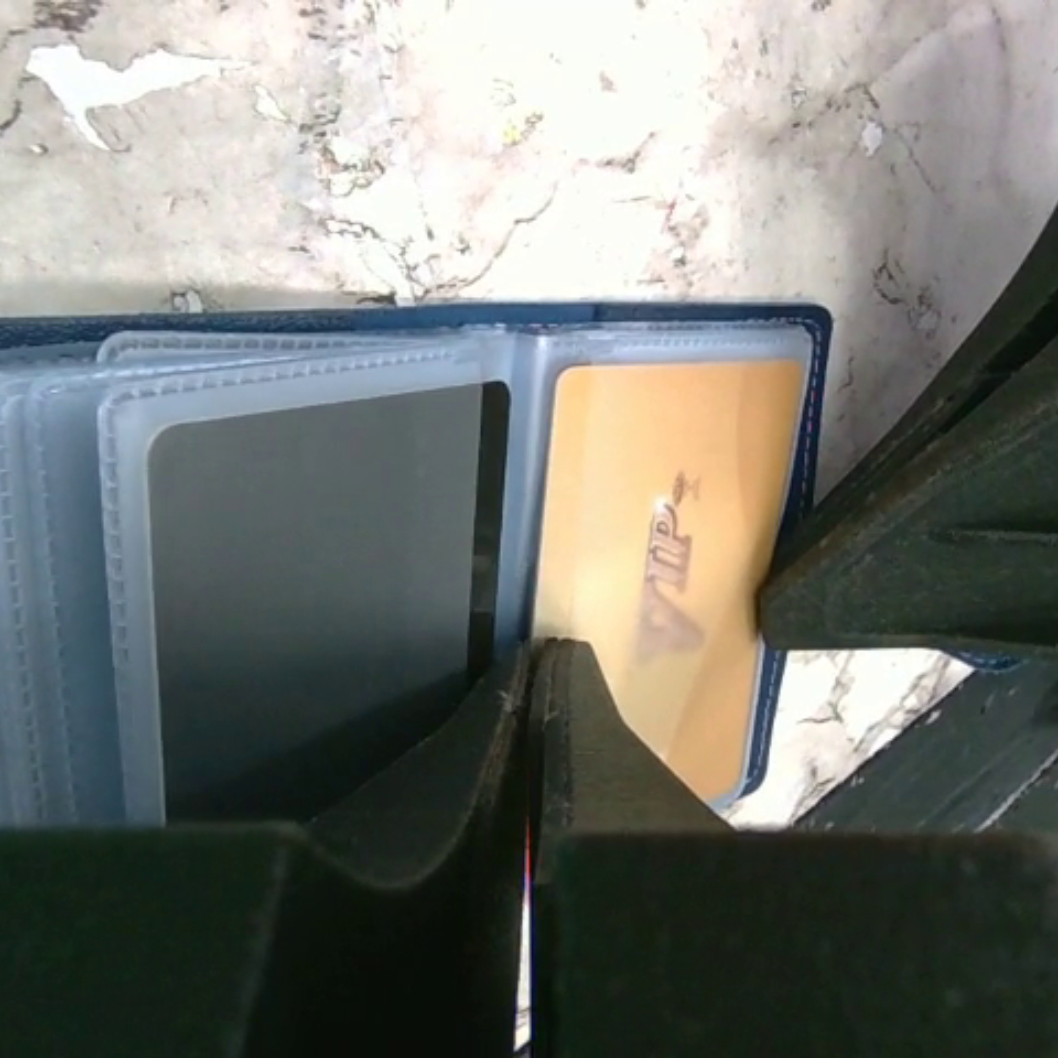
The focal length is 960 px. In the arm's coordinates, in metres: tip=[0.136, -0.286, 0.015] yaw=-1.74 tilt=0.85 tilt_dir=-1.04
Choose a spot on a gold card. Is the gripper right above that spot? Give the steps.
Gold card: pixel (673, 430)
Where the gripper would land: (517, 646)
Error right in the image ≈ 0.026 m
Error up in the image ≈ 0.033 m
Image right, in the arm's axes = (cos(yaw), sin(yaw)) = (cos(-1.74), sin(-1.74)) = (-0.168, -0.986)
Image up, in the arm's axes = (-sin(yaw), cos(yaw)) = (0.986, -0.168)
Move = error right · image right + error up · image up = 0.026 · (-0.168, -0.986) + 0.033 · (0.986, -0.168) = (0.028, -0.031) m
Target = tip + move = (0.136, -0.286) + (0.028, -0.031) = (0.164, -0.317) m
Distance to move = √(0.028² + (-0.031)²) = 0.042 m
Lined up (within 0.02 m)? 0.042 ≥ 0.02, so no
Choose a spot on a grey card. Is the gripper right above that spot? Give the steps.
Grey card: pixel (309, 501)
Where the gripper would land: (517, 646)
Error right in the image ≈ -0.038 m
Error up in the image ≈ 0.036 m
Image right, in the arm's axes = (cos(yaw), sin(yaw)) = (cos(-1.74), sin(-1.74)) = (-0.168, -0.986)
Image up, in the arm's axes = (-sin(yaw), cos(yaw)) = (0.986, -0.168)
Move = error right · image right + error up · image up = -0.038 · (-0.168, -0.986) + 0.036 · (0.986, -0.168) = (0.042, 0.031) m
Target = tip + move = (0.136, -0.286) + (0.042, 0.031) = (0.178, -0.255) m
Distance to move = √(0.042² + 0.031²) = 0.052 m
Lined up (within 0.02 m)? 0.052 ≥ 0.02, so no
